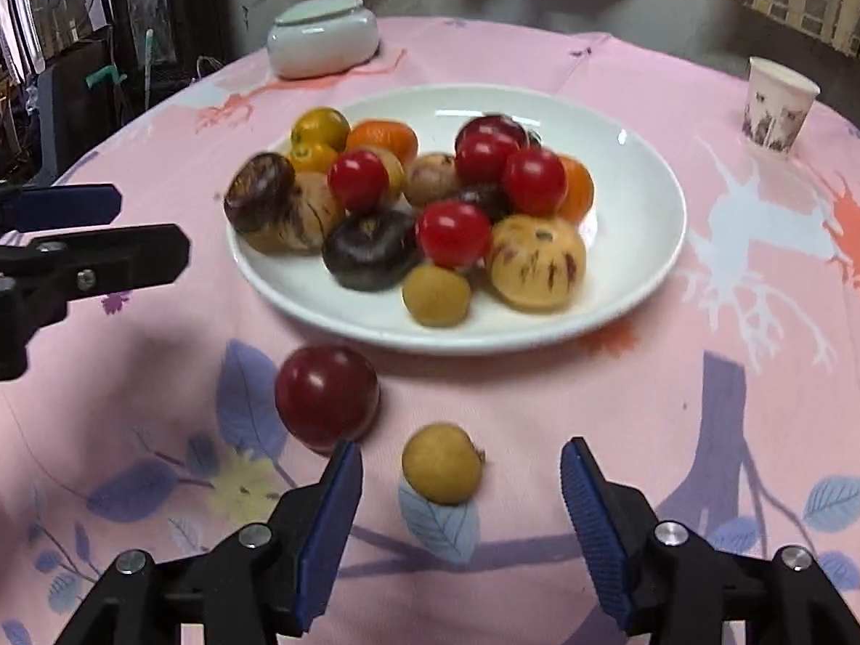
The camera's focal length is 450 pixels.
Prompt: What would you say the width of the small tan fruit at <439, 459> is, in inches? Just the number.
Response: 1.1

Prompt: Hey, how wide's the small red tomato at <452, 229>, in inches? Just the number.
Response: 1.2

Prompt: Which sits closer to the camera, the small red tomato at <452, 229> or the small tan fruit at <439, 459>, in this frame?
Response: small tan fruit

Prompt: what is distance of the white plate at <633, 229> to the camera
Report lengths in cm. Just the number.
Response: 22.9

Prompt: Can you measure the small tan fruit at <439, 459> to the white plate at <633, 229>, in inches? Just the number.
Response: 6.5

